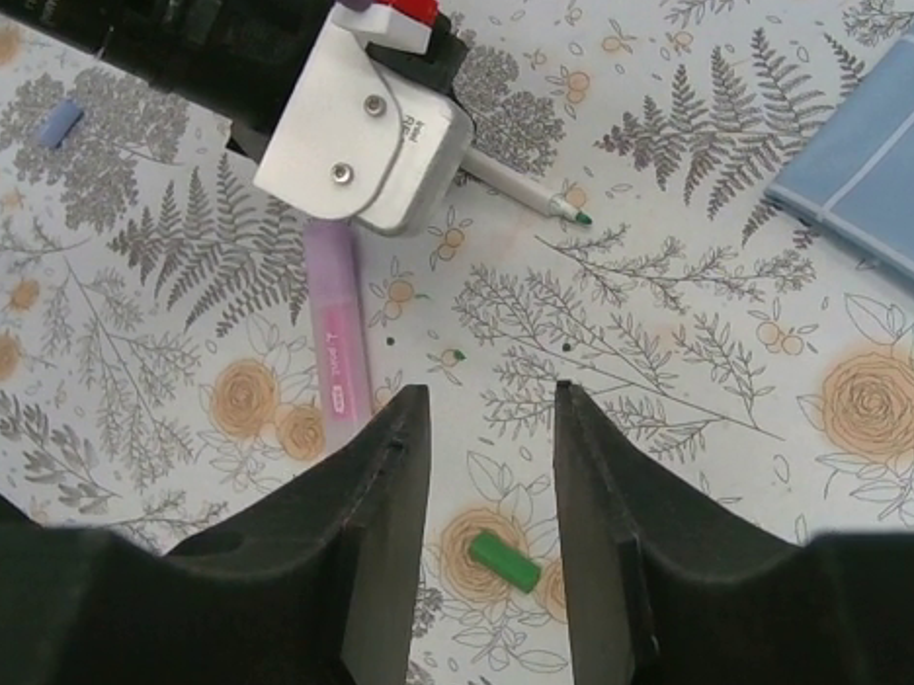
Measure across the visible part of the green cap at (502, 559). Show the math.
Actual span ≈ 3.2 cm
Edges: (473, 539), (537, 583)
Span in the image = sqrt((537 - 473)^2 + (583 - 539)^2) = 78 px
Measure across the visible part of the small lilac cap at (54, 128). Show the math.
Actual span ≈ 3.4 cm
Edges: (42, 145), (75, 102)
Span in the image = sqrt((75 - 42)^2 + (145 - 102)^2) = 54 px
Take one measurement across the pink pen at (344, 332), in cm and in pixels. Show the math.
Actual span ≈ 2.2 cm
Edges: (314, 336), (363, 330)
Span in the image = sqrt((363 - 314)^2 + (336 - 330)^2) = 49 px
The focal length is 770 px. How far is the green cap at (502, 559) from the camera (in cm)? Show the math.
Depth = focal length * actual span / span in the image = 770 * 3.2 / 78 = 31.6 cm
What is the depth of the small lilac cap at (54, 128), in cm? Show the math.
Depth = focal length * actual span / span in the image = 770 * 3.4 / 54 = 48.5 cm
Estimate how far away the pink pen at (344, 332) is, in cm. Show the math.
Depth = focal length * actual span / span in the image = 770 * 2.2 / 49 = 34.6 cm
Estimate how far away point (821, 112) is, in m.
0.328
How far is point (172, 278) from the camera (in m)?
0.419
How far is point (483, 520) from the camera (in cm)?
33.3
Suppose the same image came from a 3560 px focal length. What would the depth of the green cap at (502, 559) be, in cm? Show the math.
Depth = focal length * actual span / span in the image = 3560 * 3.2 / 78 = 146.1 cm
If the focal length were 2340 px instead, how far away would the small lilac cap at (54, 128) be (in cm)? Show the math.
Depth = focal length * actual span / span in the image = 2340 * 3.4 / 54 = 147.3 cm
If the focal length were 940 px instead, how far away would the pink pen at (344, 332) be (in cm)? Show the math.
Depth = focal length * actual span / span in the image = 940 * 2.2 / 49 = 42.2 cm
